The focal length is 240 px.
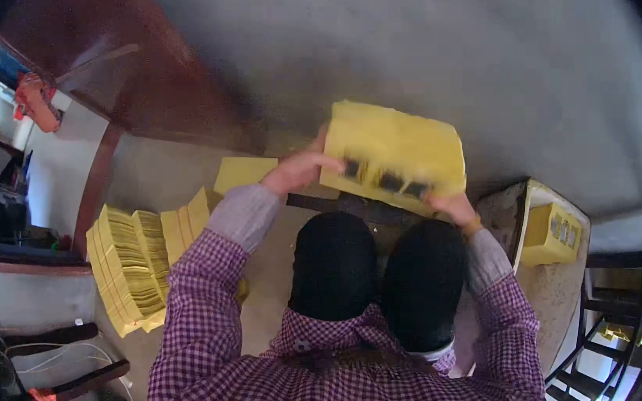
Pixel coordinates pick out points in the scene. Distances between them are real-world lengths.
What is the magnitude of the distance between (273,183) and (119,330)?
0.82 meters

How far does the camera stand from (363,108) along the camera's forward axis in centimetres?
33.3

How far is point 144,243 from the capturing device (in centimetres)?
71.5

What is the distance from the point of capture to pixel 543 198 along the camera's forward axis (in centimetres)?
43.7

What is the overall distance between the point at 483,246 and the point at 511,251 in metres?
0.24

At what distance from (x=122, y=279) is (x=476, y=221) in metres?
0.98

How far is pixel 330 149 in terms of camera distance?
0.35m

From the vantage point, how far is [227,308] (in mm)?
285

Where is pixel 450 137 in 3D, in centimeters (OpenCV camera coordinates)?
(20.4, -9.9, 33.2)

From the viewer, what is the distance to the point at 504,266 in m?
0.30

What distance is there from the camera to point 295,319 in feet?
1.14

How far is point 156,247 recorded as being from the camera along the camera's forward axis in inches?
30.40

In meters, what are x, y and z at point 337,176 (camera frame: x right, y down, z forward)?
(0.027, -0.040, 0.403)

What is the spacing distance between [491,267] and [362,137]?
0.986ft

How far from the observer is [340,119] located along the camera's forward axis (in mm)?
332

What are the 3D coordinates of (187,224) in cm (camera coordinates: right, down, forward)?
(-44.4, 7.9, 71.0)
